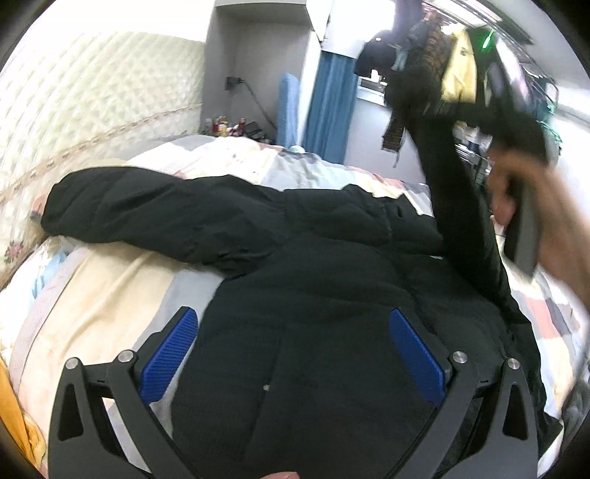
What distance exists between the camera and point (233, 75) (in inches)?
42.48

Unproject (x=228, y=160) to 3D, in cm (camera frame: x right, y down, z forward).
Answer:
(-17.6, -22.8, 58.9)

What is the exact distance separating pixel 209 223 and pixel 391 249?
337 millimetres

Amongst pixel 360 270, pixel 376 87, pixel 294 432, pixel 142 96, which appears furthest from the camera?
pixel 376 87

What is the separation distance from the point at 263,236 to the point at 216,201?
90 millimetres

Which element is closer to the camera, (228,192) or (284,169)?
(228,192)

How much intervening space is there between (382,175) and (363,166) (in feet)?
0.724

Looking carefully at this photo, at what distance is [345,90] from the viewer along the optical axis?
1.638 m

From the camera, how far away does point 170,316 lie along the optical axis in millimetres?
238

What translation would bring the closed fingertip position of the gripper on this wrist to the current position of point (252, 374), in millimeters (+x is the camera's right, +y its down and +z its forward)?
(-35, 85, 48)

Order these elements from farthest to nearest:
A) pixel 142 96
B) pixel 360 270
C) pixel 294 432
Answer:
pixel 142 96 > pixel 360 270 > pixel 294 432

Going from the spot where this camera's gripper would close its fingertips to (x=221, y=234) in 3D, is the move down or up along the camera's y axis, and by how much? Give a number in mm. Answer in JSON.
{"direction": "up", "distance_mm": 46}

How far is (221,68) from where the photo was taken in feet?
3.026

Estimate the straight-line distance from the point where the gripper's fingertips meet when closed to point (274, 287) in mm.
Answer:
152

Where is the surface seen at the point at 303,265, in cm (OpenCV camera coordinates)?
(1.7, 3.3, 32.2)

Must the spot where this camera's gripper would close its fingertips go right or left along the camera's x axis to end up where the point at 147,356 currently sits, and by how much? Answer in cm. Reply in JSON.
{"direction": "left", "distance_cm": 5.4}

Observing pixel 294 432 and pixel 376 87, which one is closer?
pixel 294 432

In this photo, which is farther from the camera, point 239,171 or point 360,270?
point 239,171

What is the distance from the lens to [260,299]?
26.2 centimetres

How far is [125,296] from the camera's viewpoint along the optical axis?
23.9 cm

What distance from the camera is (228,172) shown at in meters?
0.569

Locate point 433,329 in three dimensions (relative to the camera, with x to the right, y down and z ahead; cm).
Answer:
(19.8, 12.1, 25.3)

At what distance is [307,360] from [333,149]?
2.058 m

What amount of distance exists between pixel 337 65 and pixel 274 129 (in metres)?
1.013

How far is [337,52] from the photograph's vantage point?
1382 mm

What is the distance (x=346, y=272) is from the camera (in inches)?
12.78

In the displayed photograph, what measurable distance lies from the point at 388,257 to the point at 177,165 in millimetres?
494
